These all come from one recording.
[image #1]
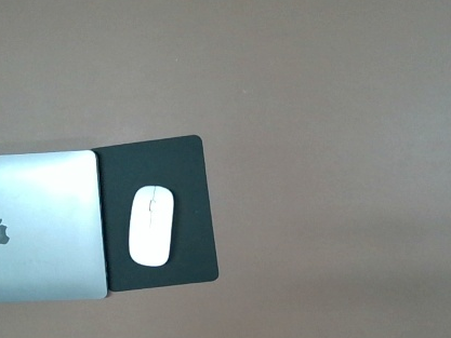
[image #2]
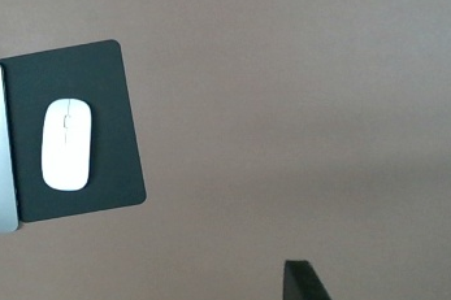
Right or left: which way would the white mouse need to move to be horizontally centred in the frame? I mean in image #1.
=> Right.
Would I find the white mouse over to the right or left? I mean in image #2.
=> Left.
